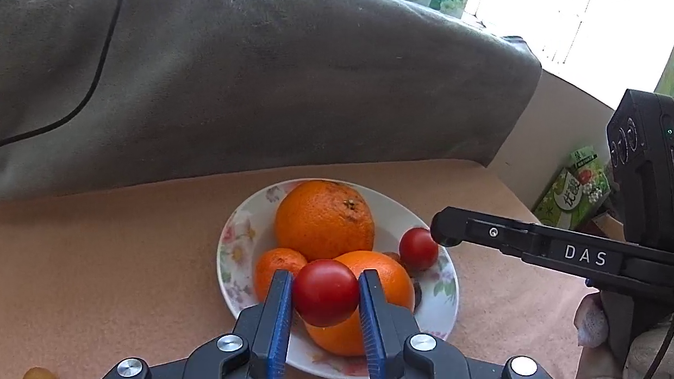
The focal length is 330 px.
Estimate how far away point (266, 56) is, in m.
0.23
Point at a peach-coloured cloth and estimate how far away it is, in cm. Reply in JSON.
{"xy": [74, 284], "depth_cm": 18.2}
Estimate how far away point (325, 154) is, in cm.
33.7
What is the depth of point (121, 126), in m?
0.20
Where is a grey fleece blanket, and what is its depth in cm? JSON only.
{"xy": [234, 66], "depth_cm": 21.9}
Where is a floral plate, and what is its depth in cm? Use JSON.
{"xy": [246, 235], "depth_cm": 23.8}
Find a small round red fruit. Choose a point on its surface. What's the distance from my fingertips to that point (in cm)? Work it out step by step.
Where the fingertips would meet: at (326, 280), depth ≈ 13.1 cm
Small round red fruit: at (325, 294), depth ≈ 10.8 cm
Forward = object depth − fingertip depth = 10.8 − 13.1 = -2.3 cm
Right of the fingertips ≈ 0.0 cm
Down from the fingertips ≈ -0.1 cm
Total distance = √(forward² + right² + down²) = √((-2.3)² + 0.0² + (-0.1)²) = 2.3 cm
